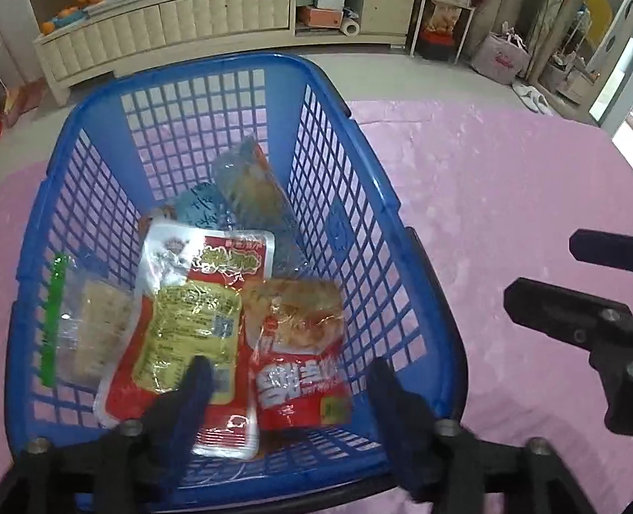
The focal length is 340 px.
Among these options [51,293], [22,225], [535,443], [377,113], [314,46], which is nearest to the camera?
[535,443]

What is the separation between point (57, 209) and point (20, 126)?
63.96 inches

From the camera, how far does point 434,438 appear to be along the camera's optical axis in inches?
2.79

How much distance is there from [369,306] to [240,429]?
88mm

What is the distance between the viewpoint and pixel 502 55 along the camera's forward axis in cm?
130.4

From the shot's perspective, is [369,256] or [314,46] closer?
[369,256]

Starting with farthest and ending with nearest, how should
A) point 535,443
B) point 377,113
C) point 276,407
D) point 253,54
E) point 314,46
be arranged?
point 314,46
point 377,113
point 253,54
point 276,407
point 535,443

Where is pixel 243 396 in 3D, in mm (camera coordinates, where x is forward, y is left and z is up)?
(155, 36, -70)

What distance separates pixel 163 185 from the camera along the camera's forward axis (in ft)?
0.87

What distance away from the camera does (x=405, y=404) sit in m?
0.09

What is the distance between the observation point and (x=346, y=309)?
0.618 feet

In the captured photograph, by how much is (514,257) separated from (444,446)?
0.912ft

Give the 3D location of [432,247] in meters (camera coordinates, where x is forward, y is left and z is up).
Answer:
(0.283, -0.102, 0.009)

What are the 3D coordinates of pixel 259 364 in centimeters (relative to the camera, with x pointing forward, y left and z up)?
(16.7, 2.9, -5.6)

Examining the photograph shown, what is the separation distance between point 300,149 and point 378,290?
5.27 inches

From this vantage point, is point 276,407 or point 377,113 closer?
point 276,407

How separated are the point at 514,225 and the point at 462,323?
0.14 metres

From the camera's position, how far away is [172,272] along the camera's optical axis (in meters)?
0.18

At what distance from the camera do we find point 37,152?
0.92 metres

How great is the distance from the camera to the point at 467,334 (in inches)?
9.58

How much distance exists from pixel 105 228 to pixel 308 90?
168 mm

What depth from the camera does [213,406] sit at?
0.15 metres

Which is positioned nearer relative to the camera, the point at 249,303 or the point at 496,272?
the point at 249,303
